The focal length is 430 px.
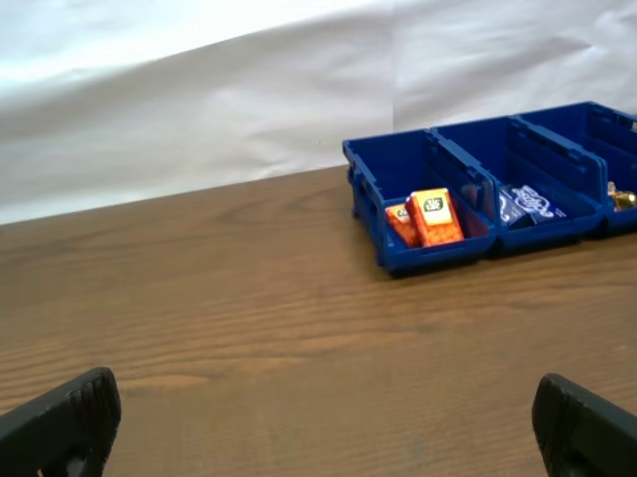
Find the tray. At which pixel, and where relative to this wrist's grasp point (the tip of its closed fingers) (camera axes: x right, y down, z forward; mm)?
(592, 126), offset (314, -165, 394)

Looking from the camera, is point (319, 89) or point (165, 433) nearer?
point (165, 433)

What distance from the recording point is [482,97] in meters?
0.613

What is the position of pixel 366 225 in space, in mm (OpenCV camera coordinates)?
(50, -13, 446)

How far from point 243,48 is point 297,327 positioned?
1.185 feet

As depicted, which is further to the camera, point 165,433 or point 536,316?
point 536,316

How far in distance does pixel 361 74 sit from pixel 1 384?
0.508 metres

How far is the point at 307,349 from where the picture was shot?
332 mm

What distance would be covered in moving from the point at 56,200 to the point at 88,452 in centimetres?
60.0

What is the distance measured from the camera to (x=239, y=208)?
552 mm

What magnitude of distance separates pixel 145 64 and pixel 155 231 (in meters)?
0.204

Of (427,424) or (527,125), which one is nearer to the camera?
(427,424)

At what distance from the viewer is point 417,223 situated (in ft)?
1.292

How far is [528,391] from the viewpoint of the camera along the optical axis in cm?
27.8

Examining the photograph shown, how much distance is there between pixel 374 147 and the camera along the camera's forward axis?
0.479 metres

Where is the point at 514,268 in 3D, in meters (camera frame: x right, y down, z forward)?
(0.176, 0.027, 0.386)

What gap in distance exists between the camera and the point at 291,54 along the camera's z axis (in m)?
0.540

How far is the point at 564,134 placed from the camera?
50.8 centimetres
